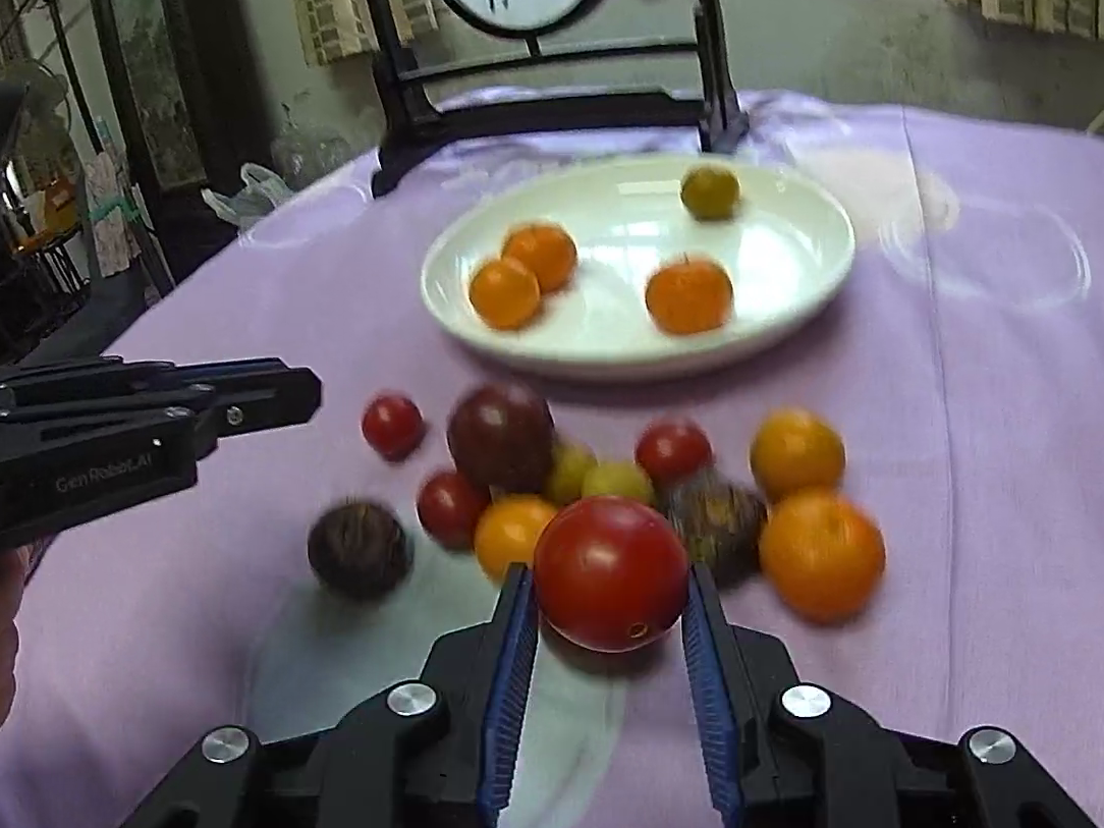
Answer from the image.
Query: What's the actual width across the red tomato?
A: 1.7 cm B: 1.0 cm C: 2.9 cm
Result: C
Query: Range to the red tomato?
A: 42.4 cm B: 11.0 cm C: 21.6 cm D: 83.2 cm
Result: B
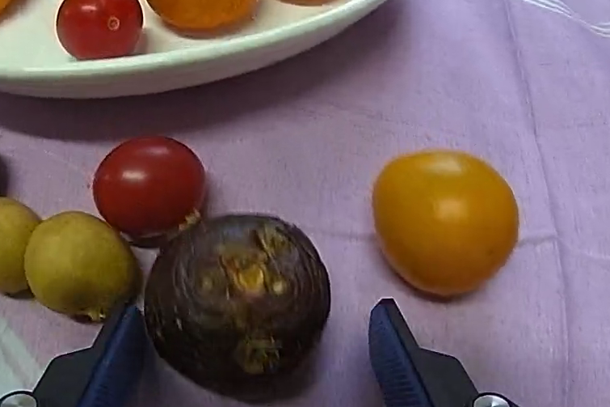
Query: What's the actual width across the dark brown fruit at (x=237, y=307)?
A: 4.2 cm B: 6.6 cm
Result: A
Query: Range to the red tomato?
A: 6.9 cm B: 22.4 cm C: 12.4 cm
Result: C
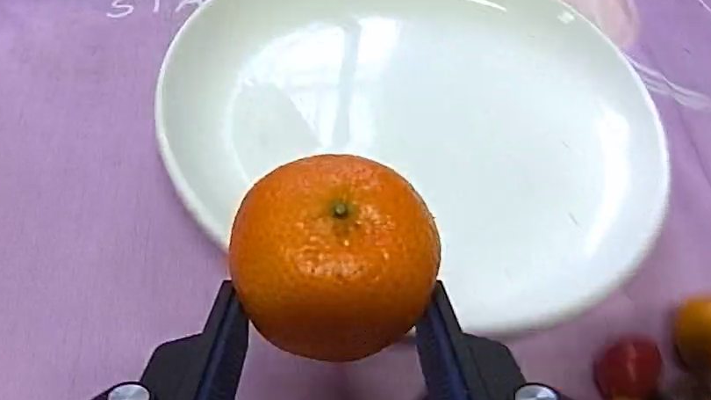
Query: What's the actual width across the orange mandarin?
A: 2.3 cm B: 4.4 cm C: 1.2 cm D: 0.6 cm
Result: B
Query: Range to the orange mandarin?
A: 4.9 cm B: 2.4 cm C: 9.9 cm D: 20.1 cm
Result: C
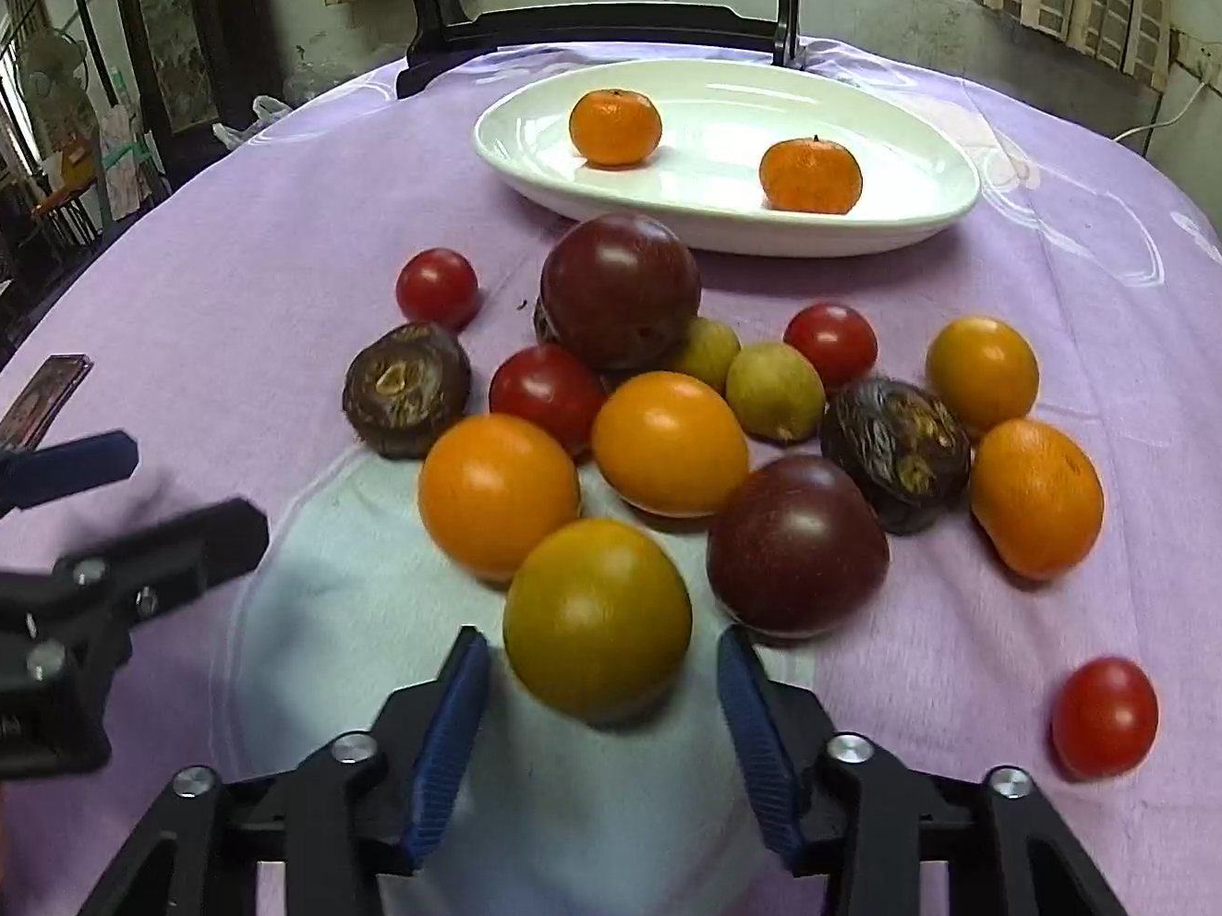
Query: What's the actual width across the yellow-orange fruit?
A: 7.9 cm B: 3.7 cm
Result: B
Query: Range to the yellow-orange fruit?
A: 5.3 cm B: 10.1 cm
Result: B
